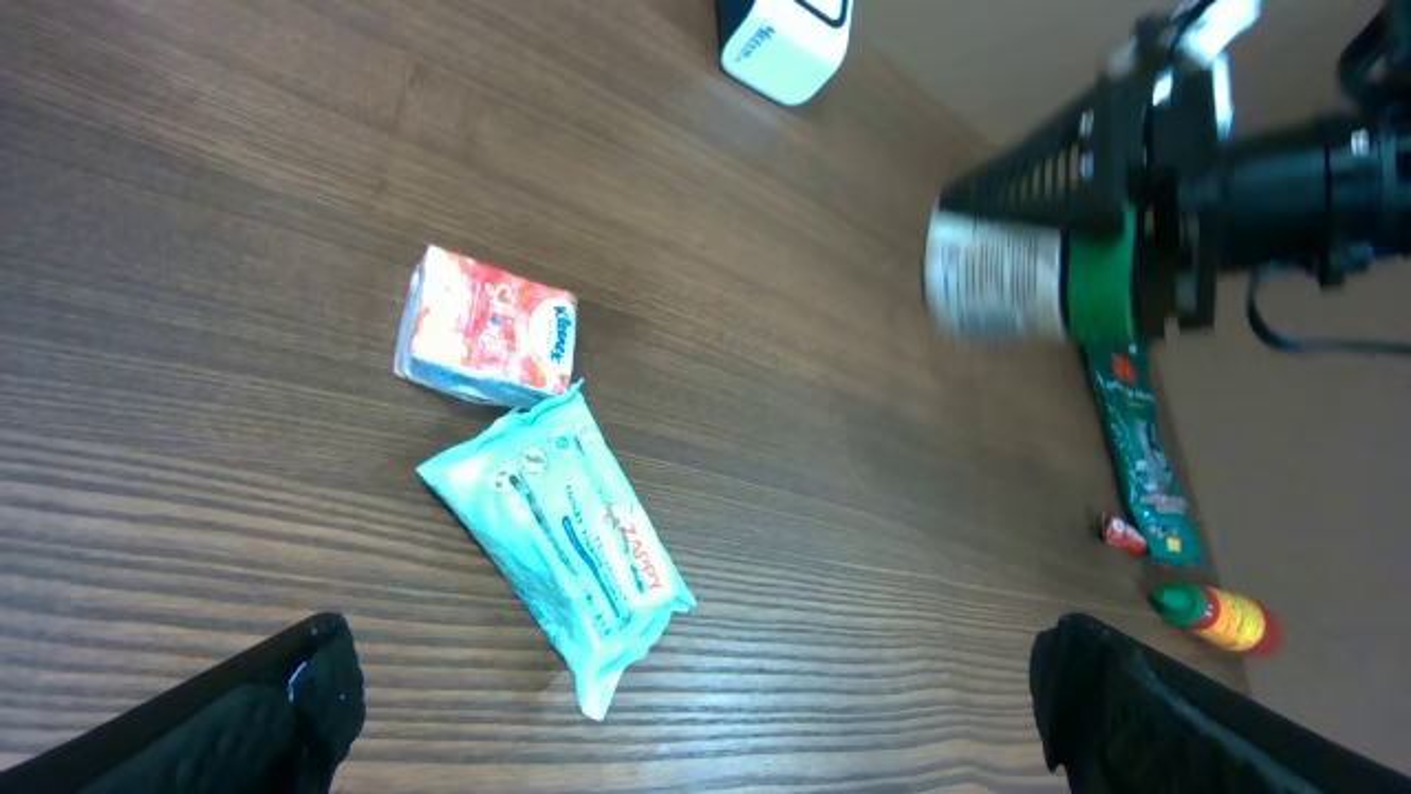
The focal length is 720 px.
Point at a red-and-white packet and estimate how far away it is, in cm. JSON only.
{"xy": [488, 334], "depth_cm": 30.4}
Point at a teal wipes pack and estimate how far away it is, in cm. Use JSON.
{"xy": [532, 484], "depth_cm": 29.2}
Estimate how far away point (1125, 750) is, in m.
0.08
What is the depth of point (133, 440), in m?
0.24
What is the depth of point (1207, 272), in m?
0.28
